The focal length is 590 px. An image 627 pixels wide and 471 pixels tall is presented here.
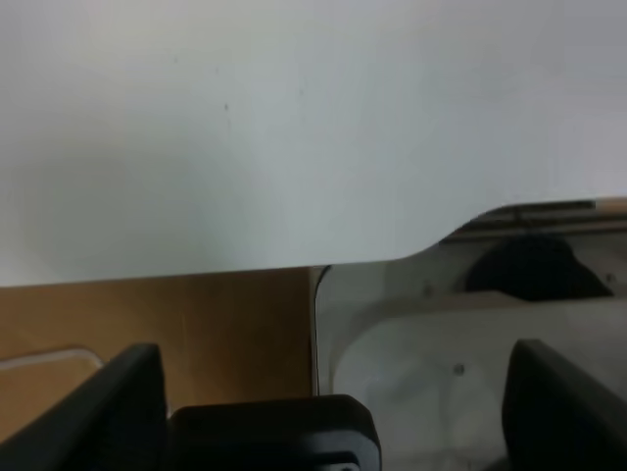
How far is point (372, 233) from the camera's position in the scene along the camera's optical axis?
0.153m

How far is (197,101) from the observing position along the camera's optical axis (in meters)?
0.143

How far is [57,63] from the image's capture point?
0.141 m

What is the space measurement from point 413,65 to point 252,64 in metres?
0.039

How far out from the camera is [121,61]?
0.141m

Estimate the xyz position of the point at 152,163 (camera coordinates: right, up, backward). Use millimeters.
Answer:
(-39, 17, -146)

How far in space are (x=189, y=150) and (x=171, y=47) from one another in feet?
0.079

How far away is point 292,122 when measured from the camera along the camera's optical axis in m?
0.146

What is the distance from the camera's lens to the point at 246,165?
5.82 inches

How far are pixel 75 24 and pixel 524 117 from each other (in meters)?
0.110

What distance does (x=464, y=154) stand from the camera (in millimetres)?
151

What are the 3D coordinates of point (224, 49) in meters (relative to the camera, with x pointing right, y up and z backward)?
(-0.021, 0.043, -0.141)

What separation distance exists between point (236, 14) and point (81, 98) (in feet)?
0.137

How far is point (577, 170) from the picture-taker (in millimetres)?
154

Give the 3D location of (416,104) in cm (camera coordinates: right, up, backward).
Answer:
(2.6, 3.1, -14.7)

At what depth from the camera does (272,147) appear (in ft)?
0.483

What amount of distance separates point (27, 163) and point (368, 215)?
0.084 m

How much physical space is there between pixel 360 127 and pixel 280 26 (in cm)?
3.0
